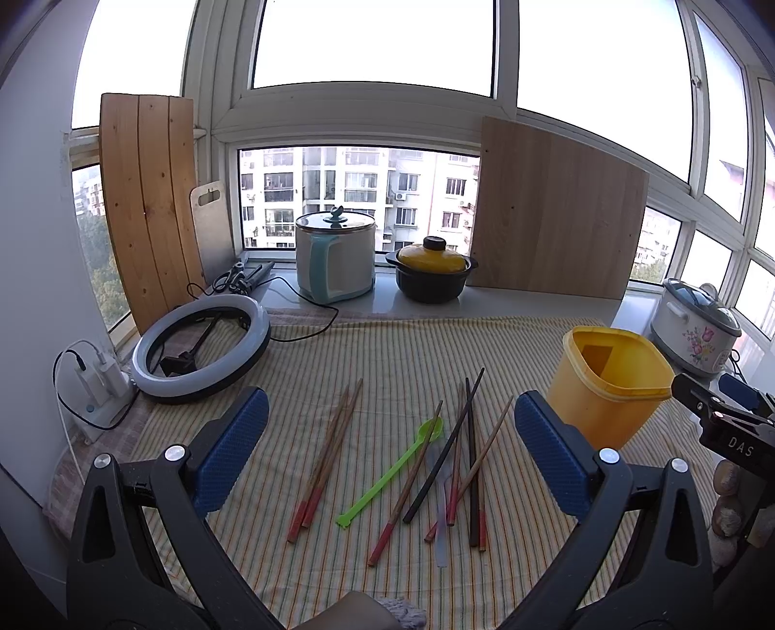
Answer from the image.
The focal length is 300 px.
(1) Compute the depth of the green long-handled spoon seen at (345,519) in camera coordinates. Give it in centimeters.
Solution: Its depth is about 22.9 cm.
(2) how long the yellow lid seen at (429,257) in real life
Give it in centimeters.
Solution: Around 13.4 cm long.
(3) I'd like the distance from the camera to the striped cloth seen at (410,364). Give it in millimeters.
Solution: It's 447 mm away.
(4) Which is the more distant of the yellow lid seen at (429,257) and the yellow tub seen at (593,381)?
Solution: I think the yellow lid.
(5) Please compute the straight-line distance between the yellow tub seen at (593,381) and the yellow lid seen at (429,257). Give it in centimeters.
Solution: About 42.7 cm apart.
